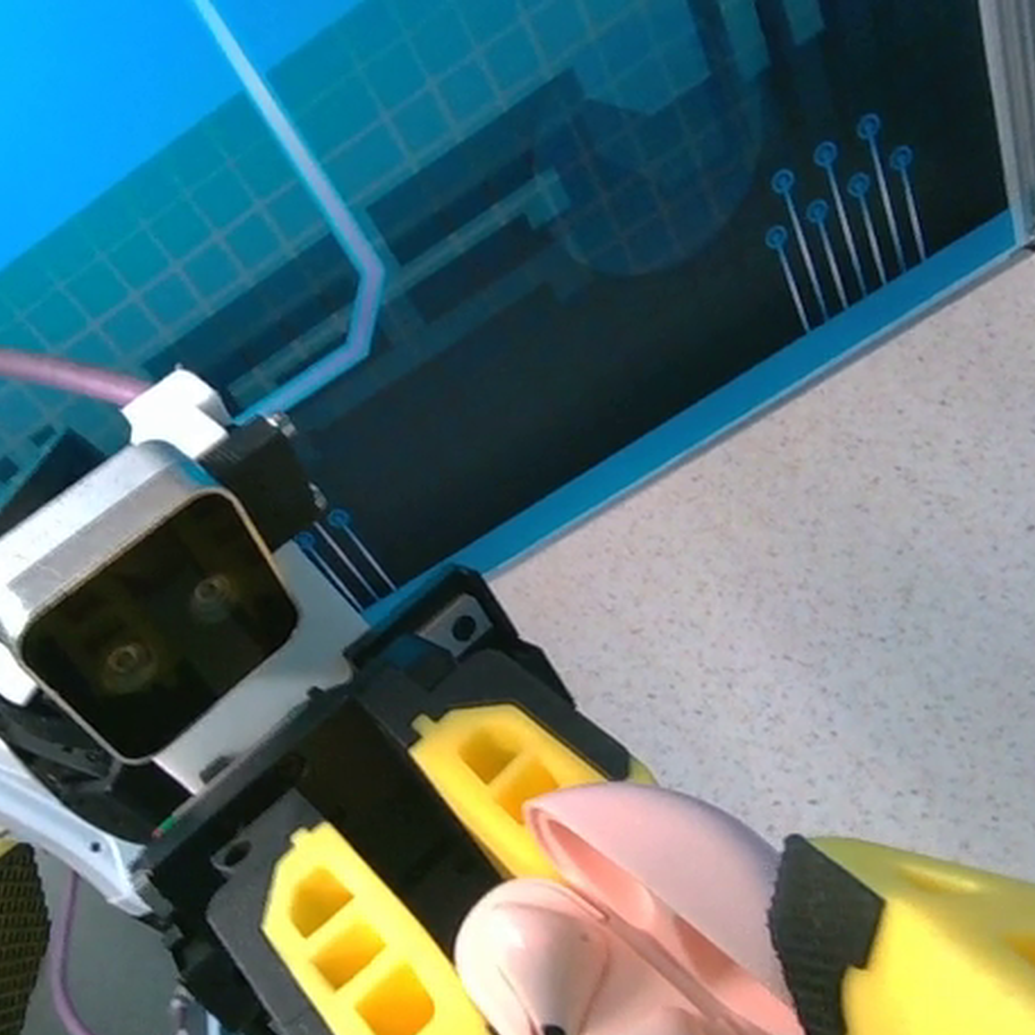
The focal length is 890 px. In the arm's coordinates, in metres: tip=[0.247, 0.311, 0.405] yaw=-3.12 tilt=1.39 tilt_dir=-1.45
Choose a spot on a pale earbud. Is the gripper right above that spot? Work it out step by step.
Pale earbud: pixel (553, 956)
Going straight down, the gripper lands at: (533, 1006)
Gap right in the picture: about 0.004 m
Gap up in the picture: about 0.005 m
Picture right, in the arm's axes = (cos(yaw), sin(yaw)) = (cos(-3.12), sin(-3.12)) = (-1.000, -0.022)
Picture up, in the arm's axes = (-sin(yaw), cos(yaw)) = (0.022, -1.000)
Move = gap right * picture right + gap up * picture up = 0.004 * (-1.000, -0.022) + 0.005 * (0.022, -1.000) = (-0.004, -0.005) m
Goal = tip + move = (0.247, 0.311) + (-0.004, -0.005) = (0.243, 0.306) m
Length of the move = sqrt((-0.004)^2 + (-0.005)^2) = 0.006 m
Lined up (within 0.02 m)? 0.006 < 0.02, so yes
